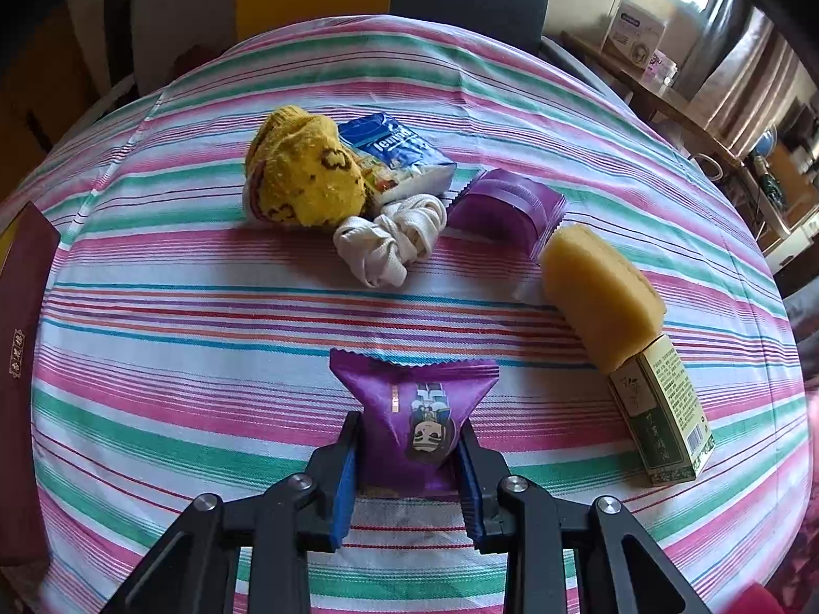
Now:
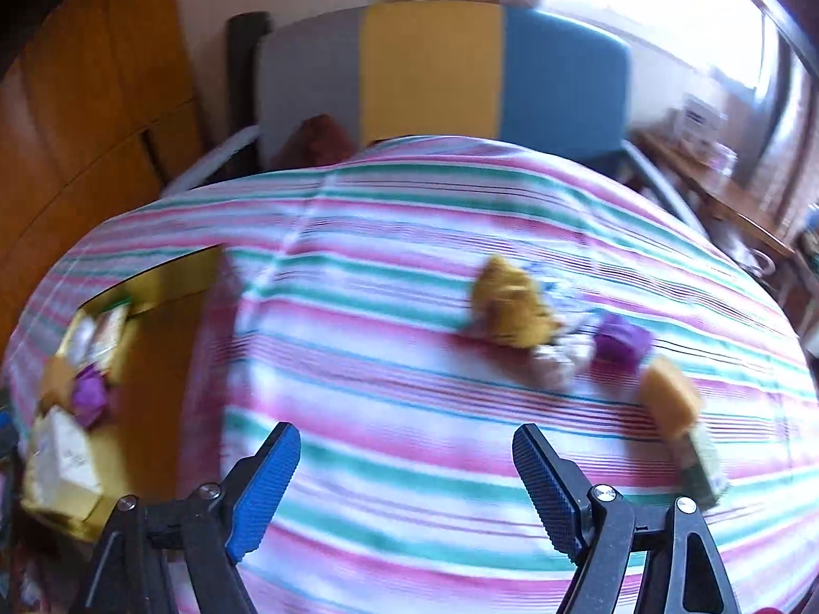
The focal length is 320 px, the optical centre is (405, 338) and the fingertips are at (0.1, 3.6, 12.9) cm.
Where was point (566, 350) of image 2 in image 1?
[391, 219]
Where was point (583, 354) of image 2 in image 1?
[420, 222]
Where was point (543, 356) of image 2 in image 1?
[348, 232]
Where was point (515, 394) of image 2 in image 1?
[318, 303]
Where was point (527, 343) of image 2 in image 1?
[318, 215]
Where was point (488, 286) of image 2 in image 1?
[264, 148]
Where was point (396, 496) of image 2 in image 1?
[151, 475]
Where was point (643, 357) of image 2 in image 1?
[549, 229]
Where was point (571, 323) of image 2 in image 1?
[410, 182]
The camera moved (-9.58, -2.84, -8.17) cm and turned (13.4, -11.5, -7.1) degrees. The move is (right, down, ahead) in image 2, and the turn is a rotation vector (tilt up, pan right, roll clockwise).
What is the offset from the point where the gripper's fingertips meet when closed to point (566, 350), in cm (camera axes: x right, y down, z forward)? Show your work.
In image 1: (391, 219)
Lens distortion: too large to triangulate
Estimated depth ≈ 22.0 cm
Right of the camera ≈ 12.1 cm
Down from the camera ≈ 1.0 cm
Offset = (right, down, depth) - fingertips = (12.1, 1.0, 22.0) - (0.1, 3.6, 12.9) = (12.0, -2.6, 9.1) cm
Between the fingers? no
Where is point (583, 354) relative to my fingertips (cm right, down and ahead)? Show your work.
In image 1: (420, 222)
Lens distortion: too large to triangulate
Estimated depth ≈ 21.6 cm
Right of the camera ≈ 13.5 cm
Down from the camera ≈ 1.3 cm
Offset = (right, down, depth) - fingertips = (13.5, 1.3, 21.6) - (0.1, 3.6, 12.9) = (13.4, -2.3, 8.7) cm
Between the fingers? no
